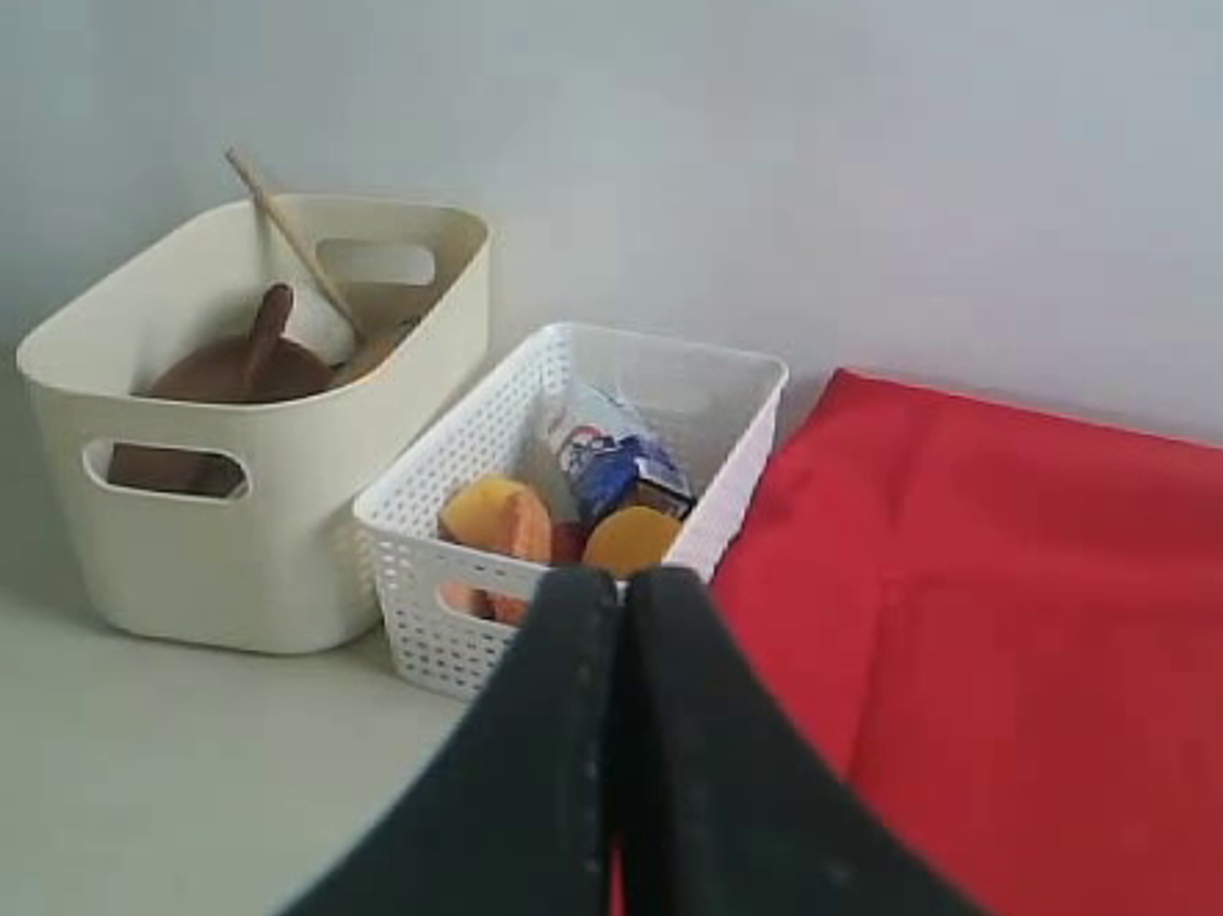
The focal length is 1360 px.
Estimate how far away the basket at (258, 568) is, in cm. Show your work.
True span ≈ 16.9 cm
Edges: (33, 400), (413, 435)
Span in pixels = √((413 − 33)² + (435 − 400)²) = 382 px
Depth = focal length × true span / span in pixels = 1360 × 16.9 / 382 = 60.2 cm
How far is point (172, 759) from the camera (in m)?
0.595
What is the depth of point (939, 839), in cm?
52.7
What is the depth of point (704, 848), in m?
0.074
